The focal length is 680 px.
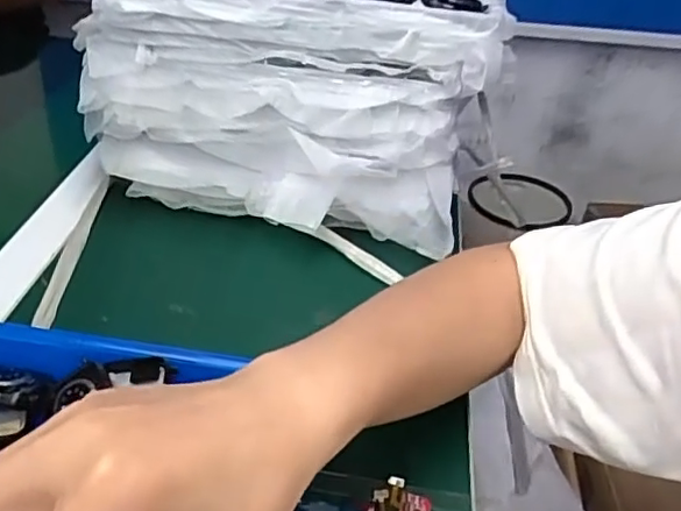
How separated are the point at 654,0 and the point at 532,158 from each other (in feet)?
1.077

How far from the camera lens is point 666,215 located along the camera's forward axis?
31.0 cm

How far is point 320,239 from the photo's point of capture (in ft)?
1.677

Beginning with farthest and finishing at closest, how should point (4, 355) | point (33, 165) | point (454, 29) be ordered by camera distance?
point (33, 165), point (454, 29), point (4, 355)

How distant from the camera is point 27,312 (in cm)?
44.0

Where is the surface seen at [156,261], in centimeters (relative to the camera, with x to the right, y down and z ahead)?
(-13.3, 0.4, 48.8)

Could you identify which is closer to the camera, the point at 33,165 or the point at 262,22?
the point at 262,22

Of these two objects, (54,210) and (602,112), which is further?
(602,112)

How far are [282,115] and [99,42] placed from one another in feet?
0.471

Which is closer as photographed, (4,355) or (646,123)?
(4,355)

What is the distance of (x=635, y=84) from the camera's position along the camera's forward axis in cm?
127.0

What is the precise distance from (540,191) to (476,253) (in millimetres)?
1037

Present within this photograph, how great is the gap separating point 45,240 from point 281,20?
233 mm

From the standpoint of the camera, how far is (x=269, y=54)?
0.478 m

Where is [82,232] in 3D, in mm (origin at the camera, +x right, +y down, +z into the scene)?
(-193, -17, 500)

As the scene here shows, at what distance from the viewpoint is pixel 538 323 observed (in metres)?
0.351

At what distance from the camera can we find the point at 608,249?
0.333 m

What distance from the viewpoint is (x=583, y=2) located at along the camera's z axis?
3.661ft

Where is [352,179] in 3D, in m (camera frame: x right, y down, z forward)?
(0.008, -0.055, 0.497)

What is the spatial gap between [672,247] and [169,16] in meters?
0.352

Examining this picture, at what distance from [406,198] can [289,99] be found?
0.113 meters

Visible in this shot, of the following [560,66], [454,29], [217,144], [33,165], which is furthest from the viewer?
[33,165]

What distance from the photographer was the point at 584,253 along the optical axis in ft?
1.129
